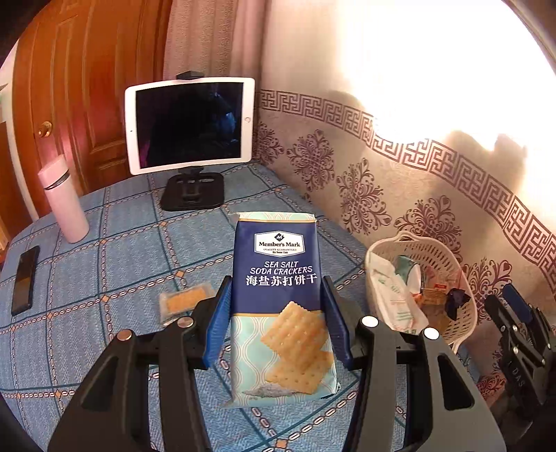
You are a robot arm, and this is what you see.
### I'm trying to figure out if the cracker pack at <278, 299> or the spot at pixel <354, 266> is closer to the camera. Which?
The cracker pack at <278, 299>.

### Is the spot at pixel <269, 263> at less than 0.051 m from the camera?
No.

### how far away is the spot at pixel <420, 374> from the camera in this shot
0.048 m.

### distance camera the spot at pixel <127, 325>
0.204 m.

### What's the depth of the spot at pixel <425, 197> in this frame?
0.272 m.

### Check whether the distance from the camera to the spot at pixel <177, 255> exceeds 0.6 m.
No.

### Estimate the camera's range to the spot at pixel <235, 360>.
0.089 m.

